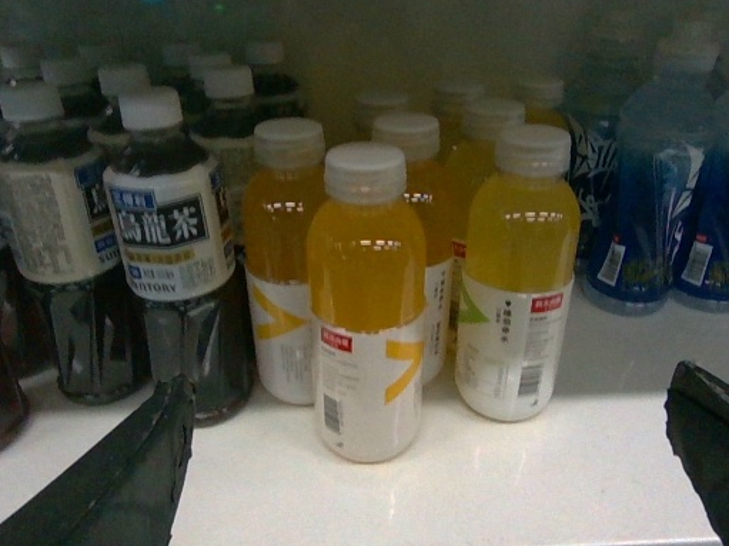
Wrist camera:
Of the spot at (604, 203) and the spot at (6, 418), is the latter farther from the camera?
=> No
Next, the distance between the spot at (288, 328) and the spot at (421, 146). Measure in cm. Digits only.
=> 13.7
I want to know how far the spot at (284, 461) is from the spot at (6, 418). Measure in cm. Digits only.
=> 17.4
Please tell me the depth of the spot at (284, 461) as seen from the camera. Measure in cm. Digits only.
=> 35.1
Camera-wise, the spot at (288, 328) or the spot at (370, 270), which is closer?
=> spot at (370, 270)
